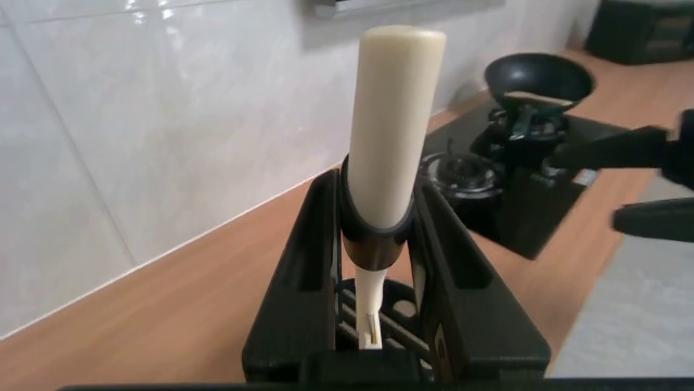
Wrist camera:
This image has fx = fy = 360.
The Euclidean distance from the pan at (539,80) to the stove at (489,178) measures 623 millimetres.
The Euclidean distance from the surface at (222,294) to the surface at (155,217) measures 196 millimetres.
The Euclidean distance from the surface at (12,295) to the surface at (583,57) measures 2460 millimetres.
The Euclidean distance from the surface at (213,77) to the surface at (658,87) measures 1855 millimetres.
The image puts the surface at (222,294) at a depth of 571 millimetres.
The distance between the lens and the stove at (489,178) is 853 millimetres.
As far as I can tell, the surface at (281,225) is 721 millimetres from the camera.
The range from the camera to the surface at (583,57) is 1888 millimetres.
